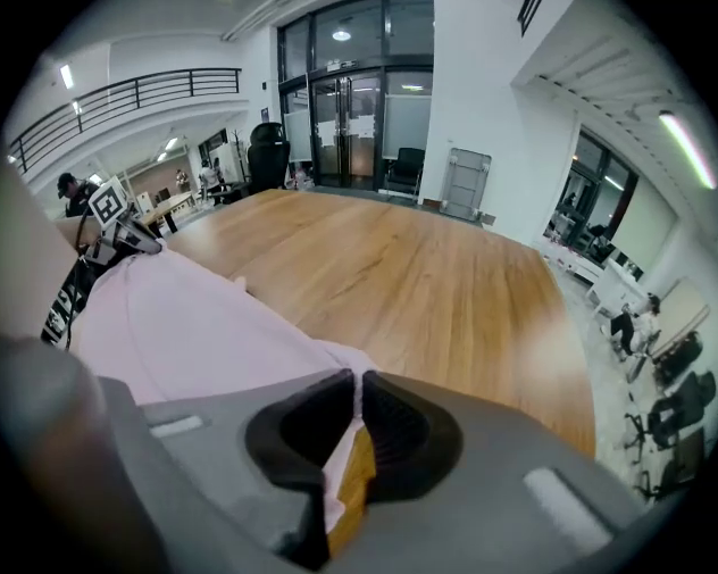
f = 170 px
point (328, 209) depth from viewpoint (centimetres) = 43
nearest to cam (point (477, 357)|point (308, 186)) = point (477, 357)
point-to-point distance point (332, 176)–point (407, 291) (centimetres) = 444
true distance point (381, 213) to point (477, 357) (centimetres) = 37
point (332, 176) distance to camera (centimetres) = 369
